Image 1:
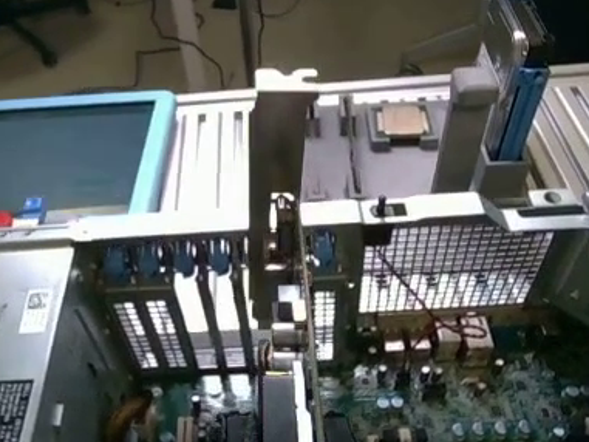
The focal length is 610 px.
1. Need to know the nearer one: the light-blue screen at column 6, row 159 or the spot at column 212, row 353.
The spot at column 212, row 353
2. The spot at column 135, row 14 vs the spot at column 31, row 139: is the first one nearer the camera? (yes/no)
No
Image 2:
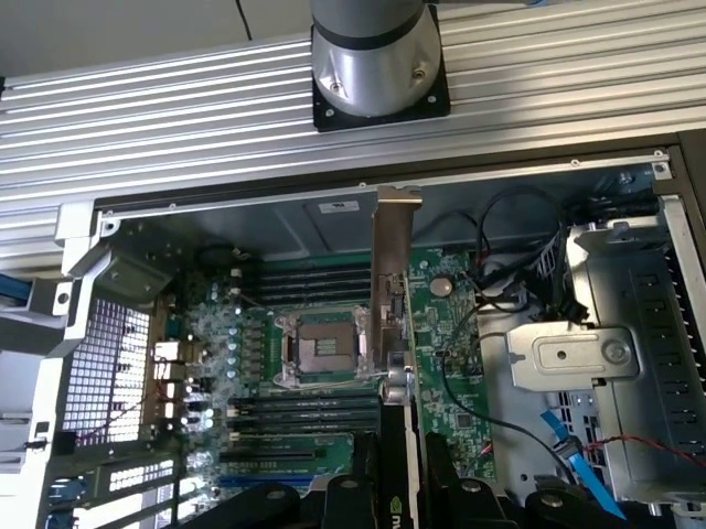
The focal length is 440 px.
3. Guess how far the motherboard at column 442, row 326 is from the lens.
40.7 cm
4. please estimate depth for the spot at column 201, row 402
41.8 cm
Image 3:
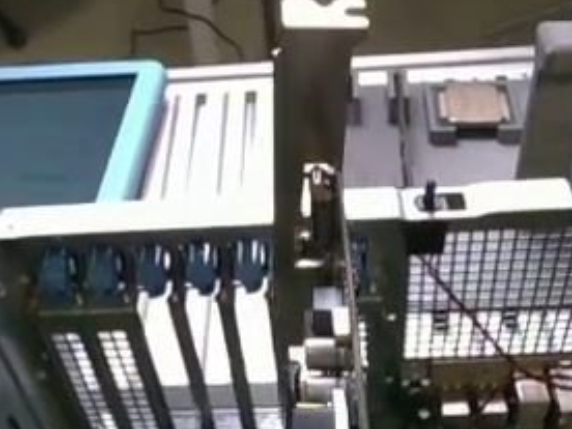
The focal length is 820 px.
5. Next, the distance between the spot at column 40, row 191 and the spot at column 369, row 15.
187.9 cm
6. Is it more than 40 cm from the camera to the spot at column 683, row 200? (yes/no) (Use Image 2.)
No
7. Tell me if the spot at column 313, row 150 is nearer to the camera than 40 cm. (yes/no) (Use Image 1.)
No
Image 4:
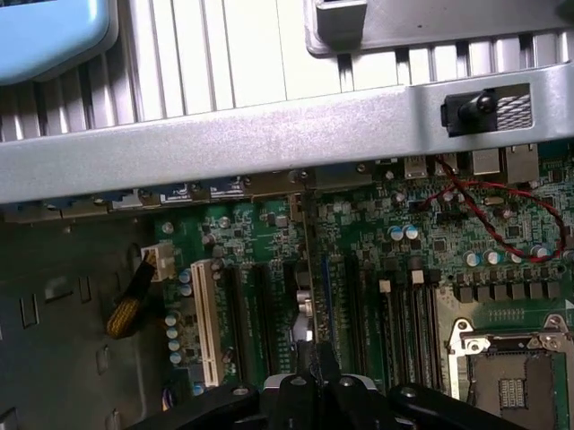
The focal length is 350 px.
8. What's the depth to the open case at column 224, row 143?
8.8 cm
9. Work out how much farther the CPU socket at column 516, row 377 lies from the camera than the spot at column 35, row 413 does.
7.3 cm
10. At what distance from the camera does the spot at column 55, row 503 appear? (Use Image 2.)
28.6 cm
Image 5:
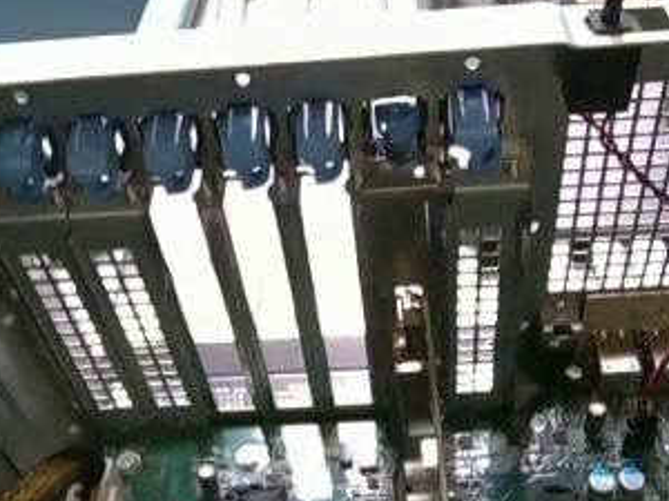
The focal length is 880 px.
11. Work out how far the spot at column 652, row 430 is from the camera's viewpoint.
28.5 cm
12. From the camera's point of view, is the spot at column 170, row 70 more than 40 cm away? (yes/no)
No
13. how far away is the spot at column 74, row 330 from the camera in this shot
27.4 cm
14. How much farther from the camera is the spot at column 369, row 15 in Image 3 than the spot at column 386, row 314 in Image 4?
205.6 cm
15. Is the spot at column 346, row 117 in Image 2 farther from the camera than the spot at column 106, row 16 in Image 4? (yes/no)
Yes
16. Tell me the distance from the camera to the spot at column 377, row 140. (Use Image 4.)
8.4 cm
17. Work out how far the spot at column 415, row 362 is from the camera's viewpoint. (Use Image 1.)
44.1 cm
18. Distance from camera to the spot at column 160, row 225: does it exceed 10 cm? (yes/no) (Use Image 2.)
Yes
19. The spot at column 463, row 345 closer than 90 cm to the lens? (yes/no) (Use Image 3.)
Yes
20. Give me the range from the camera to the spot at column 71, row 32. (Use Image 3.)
234.3 cm
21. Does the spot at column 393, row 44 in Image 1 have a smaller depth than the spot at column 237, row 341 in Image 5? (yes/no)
No
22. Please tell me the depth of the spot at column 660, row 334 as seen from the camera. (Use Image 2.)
29.7 cm
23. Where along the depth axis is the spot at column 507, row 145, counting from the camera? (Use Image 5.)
23.7 cm
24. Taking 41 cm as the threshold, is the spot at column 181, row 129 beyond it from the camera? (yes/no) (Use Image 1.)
Yes
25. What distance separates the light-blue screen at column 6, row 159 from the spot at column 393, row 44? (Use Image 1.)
186.9 cm
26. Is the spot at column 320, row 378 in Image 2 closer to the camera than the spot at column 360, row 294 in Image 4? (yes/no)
No
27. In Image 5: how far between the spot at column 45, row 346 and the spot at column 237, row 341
6.0 cm
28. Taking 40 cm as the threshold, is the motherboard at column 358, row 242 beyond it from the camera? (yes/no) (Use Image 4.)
No
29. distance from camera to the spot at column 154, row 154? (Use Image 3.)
61.3 cm
